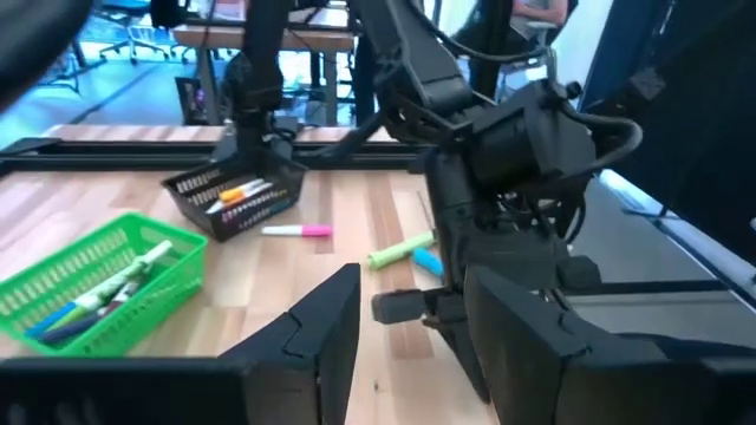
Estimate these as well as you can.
Counting only the direction the gripper points, the pink marker seen at (274, 230) is ahead of the jaw tips by 35.3 cm.
With respect to the fingers, the pink marker seen at (274, 230) is located on the left.
The left/right gap between the gripper fingers and the blue marker seen at (427, 260) measures 4.2 cm right.
